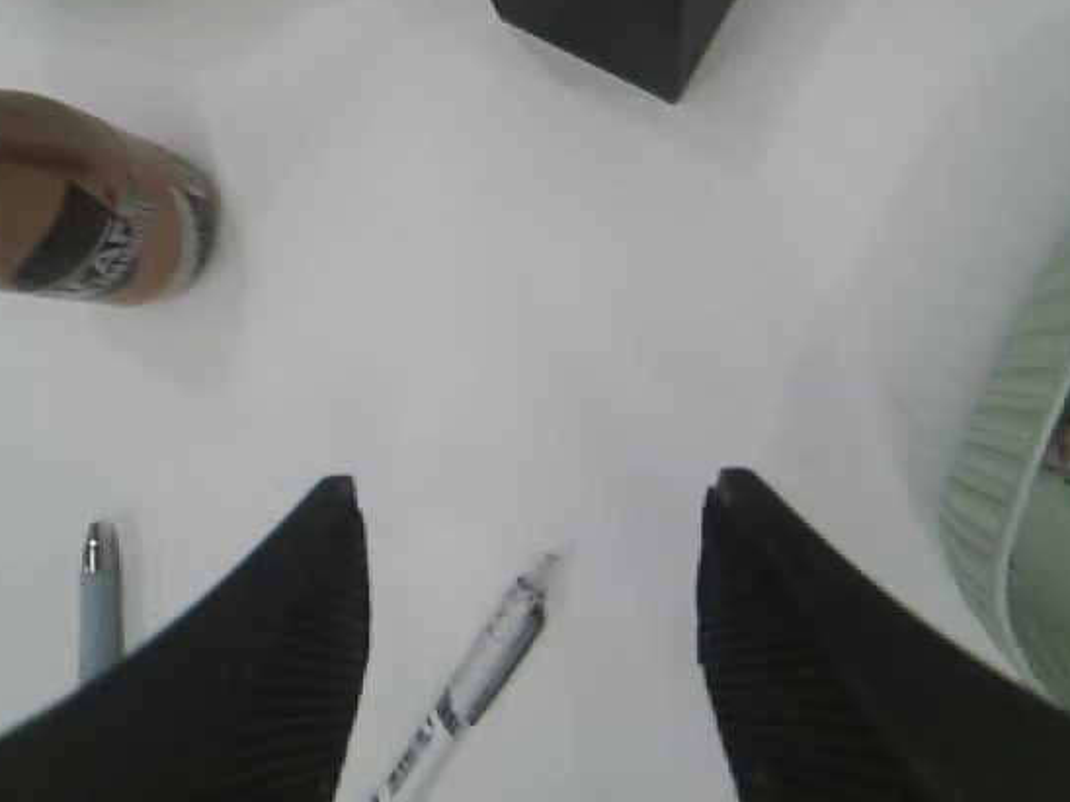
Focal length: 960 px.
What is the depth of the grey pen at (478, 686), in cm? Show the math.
Physical span ≈ 1.5 cm
Edge pixels: (455, 671), (494, 697)
Span in pixels = sqrt((494 - 455)^2 + (697 - 671)^2) = 47 px
Distance = focal length * physical span / span in pixels = 960 * 1.5 / 47 = 30.6 cm
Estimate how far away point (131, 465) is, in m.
0.33
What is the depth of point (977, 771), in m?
0.06
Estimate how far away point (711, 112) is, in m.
0.32
